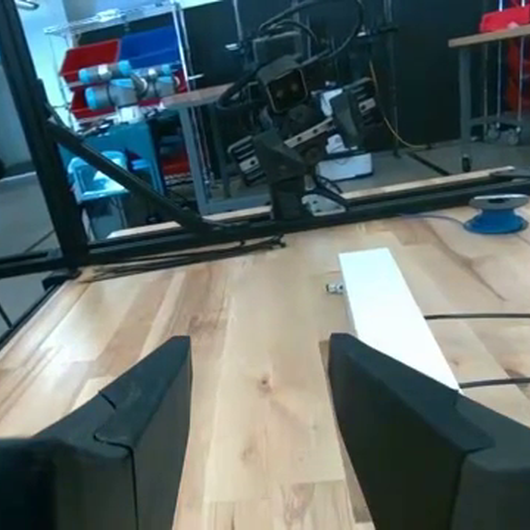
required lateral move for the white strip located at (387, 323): Right.
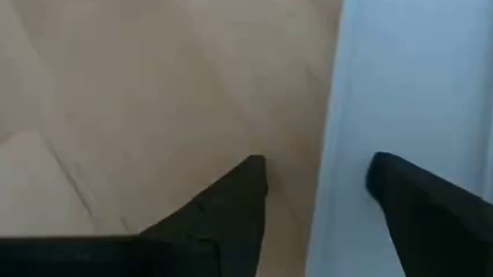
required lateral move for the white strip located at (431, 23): Right.
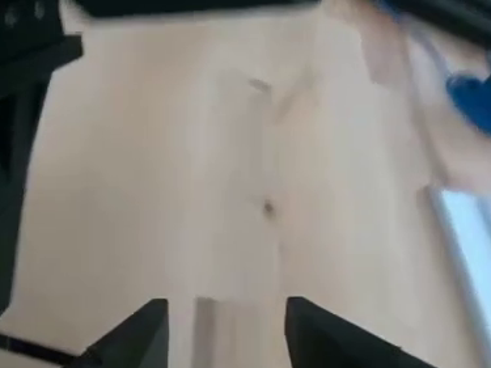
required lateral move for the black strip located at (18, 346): Left.
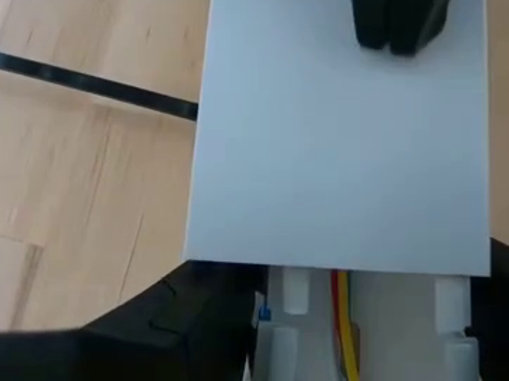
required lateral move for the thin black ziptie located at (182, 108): Left.
